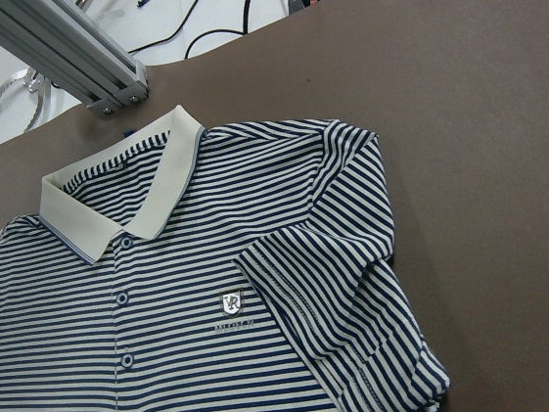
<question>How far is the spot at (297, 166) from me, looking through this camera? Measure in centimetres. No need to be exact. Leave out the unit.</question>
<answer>36</answer>
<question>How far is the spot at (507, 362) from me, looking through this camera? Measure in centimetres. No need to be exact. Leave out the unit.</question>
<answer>27</answer>
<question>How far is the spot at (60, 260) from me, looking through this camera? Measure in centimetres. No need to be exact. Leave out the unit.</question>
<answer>43</answer>
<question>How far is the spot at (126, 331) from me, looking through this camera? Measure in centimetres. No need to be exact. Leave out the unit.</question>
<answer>36</answer>
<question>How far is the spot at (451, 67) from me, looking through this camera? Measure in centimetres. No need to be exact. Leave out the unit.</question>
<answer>34</answer>
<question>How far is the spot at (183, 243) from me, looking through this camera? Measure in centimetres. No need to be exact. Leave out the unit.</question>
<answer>38</answer>
